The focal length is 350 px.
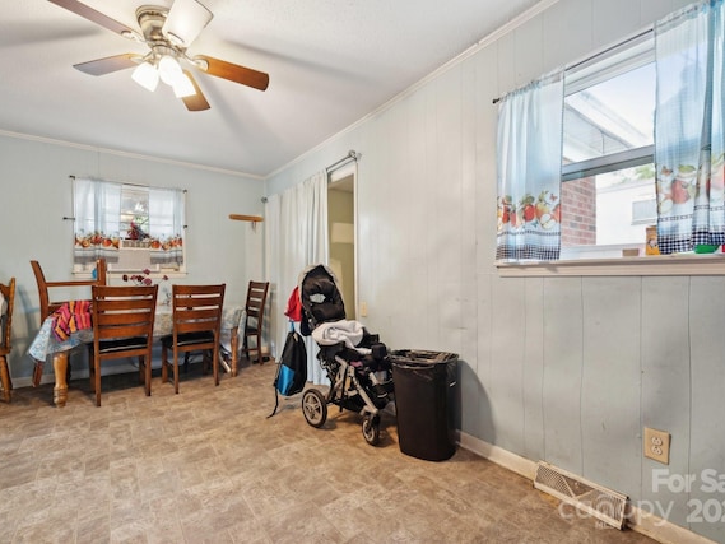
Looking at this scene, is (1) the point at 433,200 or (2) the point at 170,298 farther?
(2) the point at 170,298

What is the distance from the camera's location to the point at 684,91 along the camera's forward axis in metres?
1.32

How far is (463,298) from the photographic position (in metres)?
2.27

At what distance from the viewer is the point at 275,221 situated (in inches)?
184

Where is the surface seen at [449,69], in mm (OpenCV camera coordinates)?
(581, -1350, 2344)

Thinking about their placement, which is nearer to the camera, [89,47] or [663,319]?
[663,319]

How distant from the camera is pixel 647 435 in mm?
1473

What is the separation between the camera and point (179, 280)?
4.59m

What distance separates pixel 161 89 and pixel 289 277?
7.28ft

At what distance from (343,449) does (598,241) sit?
1904 millimetres

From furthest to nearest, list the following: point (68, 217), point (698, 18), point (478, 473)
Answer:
point (68, 217)
point (478, 473)
point (698, 18)

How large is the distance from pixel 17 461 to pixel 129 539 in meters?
1.23

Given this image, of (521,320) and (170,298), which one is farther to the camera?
(170,298)

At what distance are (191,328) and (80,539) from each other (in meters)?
2.14

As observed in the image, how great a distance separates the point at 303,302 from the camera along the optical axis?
2.70 m

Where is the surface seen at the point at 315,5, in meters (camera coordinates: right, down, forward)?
(-0.24, -1.40, 1.87)

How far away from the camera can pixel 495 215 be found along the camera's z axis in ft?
6.79

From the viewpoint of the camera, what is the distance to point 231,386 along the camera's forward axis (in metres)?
3.57

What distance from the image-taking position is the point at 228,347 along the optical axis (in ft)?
13.0

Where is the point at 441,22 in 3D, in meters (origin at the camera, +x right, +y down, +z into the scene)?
(0.45, -1.41, 1.99)

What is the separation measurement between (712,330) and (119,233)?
511cm

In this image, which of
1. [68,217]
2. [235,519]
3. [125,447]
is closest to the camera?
[235,519]

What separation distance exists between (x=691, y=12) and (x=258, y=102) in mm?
2699
